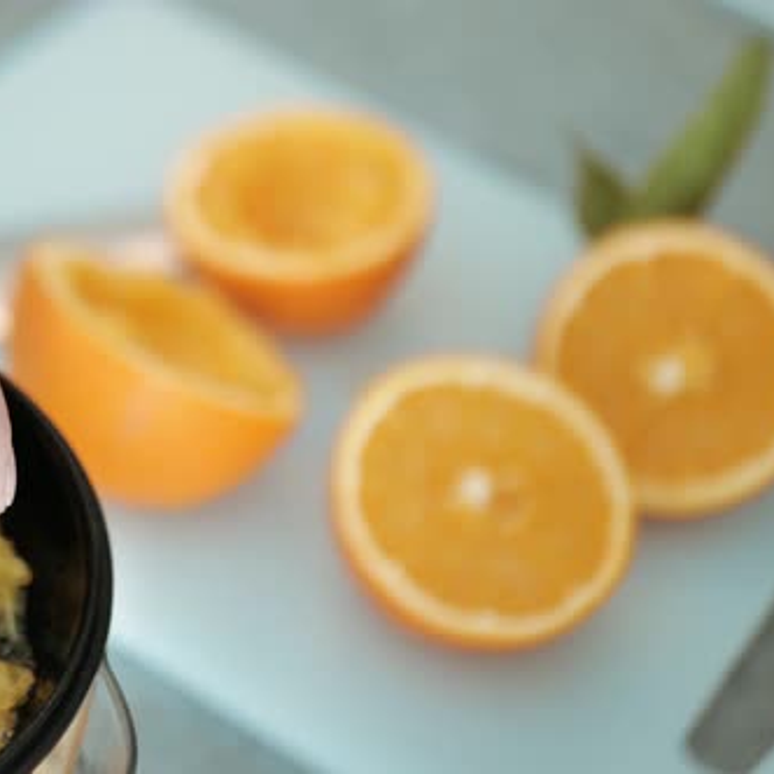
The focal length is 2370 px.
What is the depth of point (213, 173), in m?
0.635
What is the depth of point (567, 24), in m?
0.748
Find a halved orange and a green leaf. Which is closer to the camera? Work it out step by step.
Halved orange: pixel (481, 502), depth ≈ 56.8 cm
Green leaf: pixel (709, 141), depth ≈ 63.2 cm
Comparison: 56.8 < 63.2
Closer to the camera: halved orange
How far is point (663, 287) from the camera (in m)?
0.612
